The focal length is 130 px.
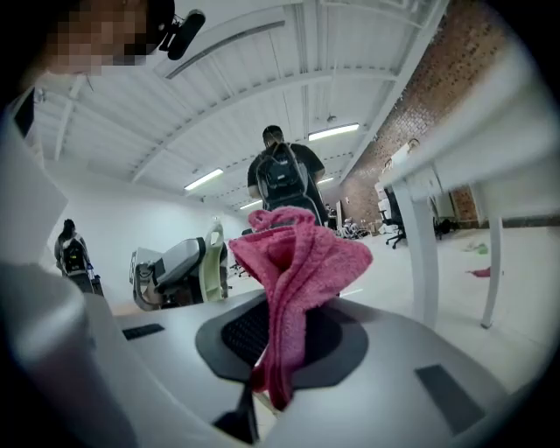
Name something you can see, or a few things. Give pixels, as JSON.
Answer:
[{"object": "brush handle", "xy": [213, 251]}]

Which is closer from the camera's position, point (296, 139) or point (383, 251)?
point (383, 251)

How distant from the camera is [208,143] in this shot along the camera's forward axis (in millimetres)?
2303

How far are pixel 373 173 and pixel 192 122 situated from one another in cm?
450.2

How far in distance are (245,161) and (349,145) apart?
11.142 ft

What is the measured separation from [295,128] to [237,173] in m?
2.208

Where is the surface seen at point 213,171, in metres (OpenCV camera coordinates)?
(-1.620, -1.209, 2.735)

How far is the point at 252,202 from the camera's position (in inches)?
234.01

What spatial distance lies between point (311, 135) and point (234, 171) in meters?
2.339

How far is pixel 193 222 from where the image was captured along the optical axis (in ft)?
12.643

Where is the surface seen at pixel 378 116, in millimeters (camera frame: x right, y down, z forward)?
(2206, -2471, 2115)

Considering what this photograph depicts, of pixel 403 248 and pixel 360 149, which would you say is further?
pixel 360 149

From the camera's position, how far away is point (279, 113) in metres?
2.111

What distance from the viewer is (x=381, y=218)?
139.26 inches

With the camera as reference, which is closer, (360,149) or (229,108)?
(229,108)

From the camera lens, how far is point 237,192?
5158 mm

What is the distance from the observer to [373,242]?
2.638 metres

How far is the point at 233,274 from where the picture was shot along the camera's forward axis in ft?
11.821
